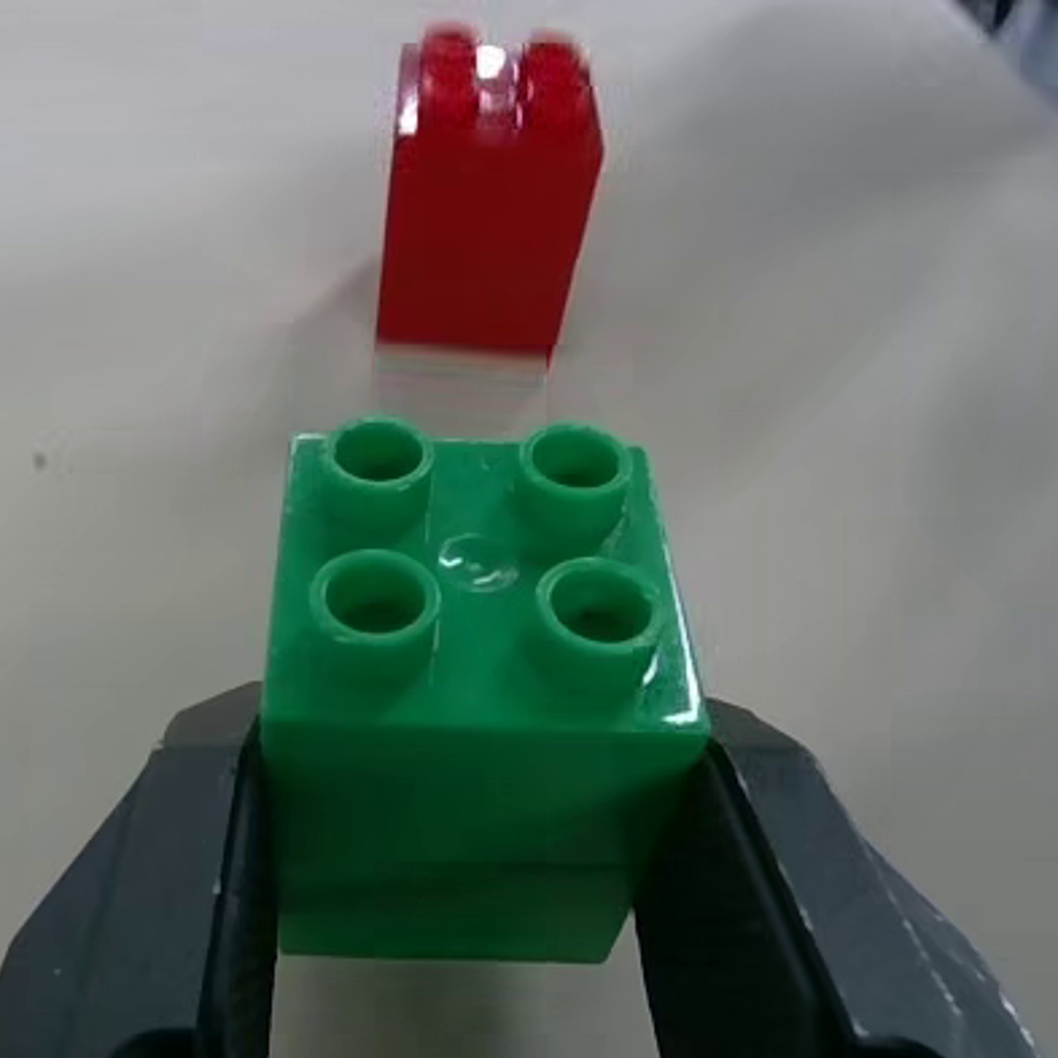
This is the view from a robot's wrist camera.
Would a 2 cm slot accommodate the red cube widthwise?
No.
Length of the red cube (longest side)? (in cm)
4.7 cm.
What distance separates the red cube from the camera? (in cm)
16.0 cm.
